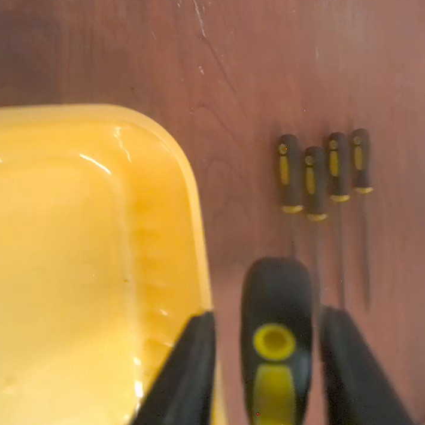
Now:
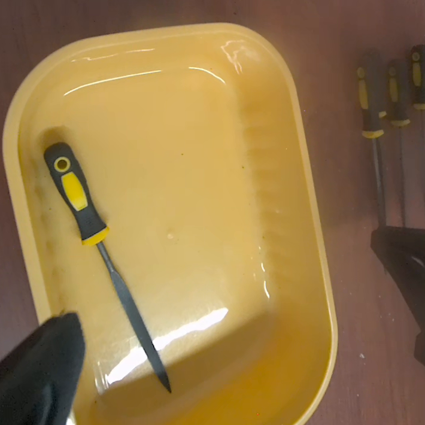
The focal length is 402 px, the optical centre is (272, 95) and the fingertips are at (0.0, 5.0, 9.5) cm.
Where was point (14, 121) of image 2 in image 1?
out of view
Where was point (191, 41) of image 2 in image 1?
[64, 125]
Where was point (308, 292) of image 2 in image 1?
out of view
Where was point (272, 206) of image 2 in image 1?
[158, 333]
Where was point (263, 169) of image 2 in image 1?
[151, 284]
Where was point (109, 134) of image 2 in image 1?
out of view
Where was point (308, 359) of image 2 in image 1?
out of view
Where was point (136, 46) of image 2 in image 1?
out of view
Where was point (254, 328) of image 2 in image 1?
out of view
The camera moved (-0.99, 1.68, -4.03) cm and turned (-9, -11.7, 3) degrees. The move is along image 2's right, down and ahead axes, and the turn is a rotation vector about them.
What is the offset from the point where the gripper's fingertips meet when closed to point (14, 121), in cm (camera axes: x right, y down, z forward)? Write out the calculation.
Match in image 1: out of view, so can't triangulate
Depth ≈ 18.5 cm
Right of the camera = (x - centre x) · depth / focal length = (14 - 272) · 18.5 / 402 = -11.9 cm
Down from the camera = (y - centre y) · depth / focal length = (121 - 95) · 18.5 / 402 = 1.2 cm
Offset = (right, down, depth) - fingertips = (-11.9, 1.2, 18.5) - (0.0, 5.0, 9.5) = (-11.9, -3.8, 9.0) cm
Would the fingertips close on that exact spot? no
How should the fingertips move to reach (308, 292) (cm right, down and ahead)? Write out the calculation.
Match in image 1: out of view, so can't triangulate
Depth ≈ 28.8 cm
Right of the camera ≈ 2.6 cm
Down from the camera ≈ 13.2 cm
Offset = (right, down, depth) - fingertips = (2.6, 13.2, 28.8) - (0.0, 5.0, 9.5) = (2.6, 8.2, 19.3) cm
Would the fingertips close on that exact spot? no
